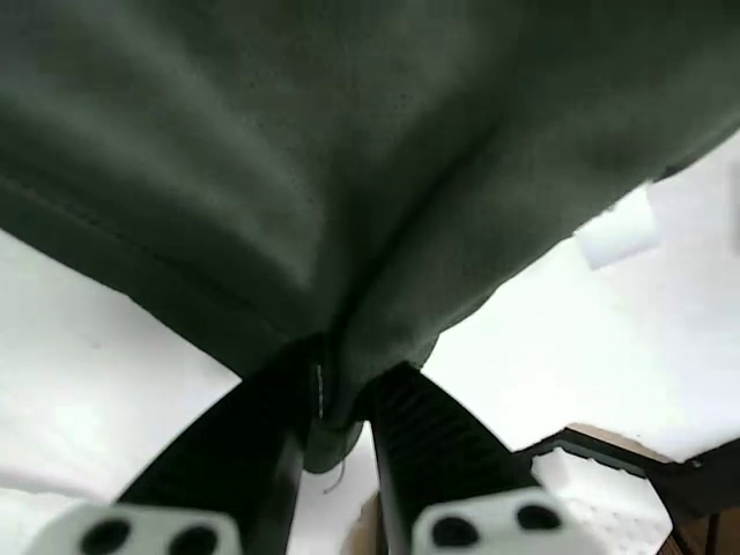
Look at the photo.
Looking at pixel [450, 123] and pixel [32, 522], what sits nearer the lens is pixel [450, 123].
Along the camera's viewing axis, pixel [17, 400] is 0.146 m out.
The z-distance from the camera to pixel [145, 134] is 0.109 m.
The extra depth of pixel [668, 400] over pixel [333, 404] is 0.044 m.
